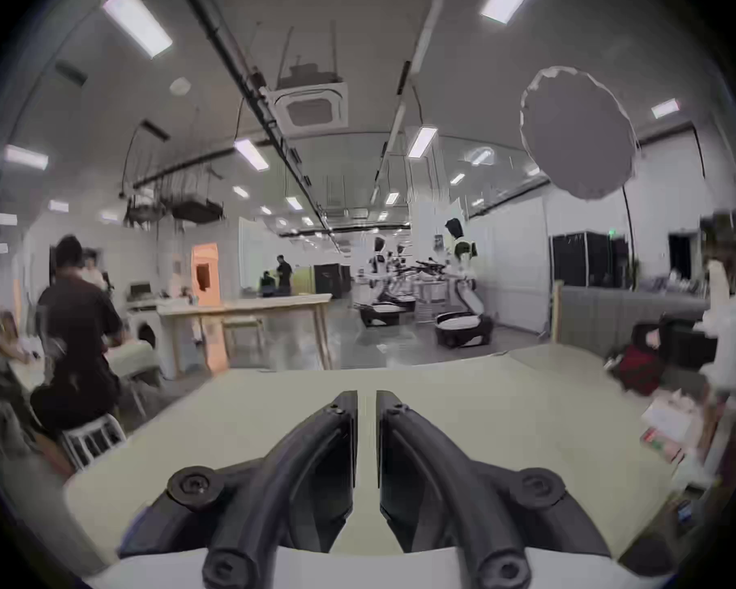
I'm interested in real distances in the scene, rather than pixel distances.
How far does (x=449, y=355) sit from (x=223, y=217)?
732.5 centimetres

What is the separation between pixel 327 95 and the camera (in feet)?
7.06

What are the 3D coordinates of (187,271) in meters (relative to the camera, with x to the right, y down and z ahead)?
(-6.000, -0.761, 6.132)

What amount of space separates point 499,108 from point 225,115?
22.300 feet

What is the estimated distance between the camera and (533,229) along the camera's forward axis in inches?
93.35

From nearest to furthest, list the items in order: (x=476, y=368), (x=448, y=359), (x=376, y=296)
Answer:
(x=476, y=368) < (x=448, y=359) < (x=376, y=296)

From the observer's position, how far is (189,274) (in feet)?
20.24

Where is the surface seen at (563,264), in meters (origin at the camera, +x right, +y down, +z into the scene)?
(3.653, -0.545, 3.258)

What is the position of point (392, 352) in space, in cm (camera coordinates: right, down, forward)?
(29.3, 69.9, 269.1)

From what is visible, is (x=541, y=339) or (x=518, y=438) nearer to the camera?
(x=518, y=438)

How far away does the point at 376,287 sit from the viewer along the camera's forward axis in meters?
3.99

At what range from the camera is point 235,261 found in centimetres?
620.5

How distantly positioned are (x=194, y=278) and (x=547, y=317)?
8.99 metres

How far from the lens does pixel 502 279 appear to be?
3060 millimetres

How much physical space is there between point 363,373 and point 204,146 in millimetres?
7315

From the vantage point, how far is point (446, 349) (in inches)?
101.28

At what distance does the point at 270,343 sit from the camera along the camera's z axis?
3340 mm

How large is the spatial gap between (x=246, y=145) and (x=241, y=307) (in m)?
3.21

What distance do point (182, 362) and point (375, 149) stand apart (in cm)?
732.1

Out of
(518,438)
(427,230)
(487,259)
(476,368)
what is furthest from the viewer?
(427,230)

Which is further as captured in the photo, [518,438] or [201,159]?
[201,159]

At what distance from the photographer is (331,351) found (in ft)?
9.50

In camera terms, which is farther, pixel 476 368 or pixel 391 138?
pixel 391 138
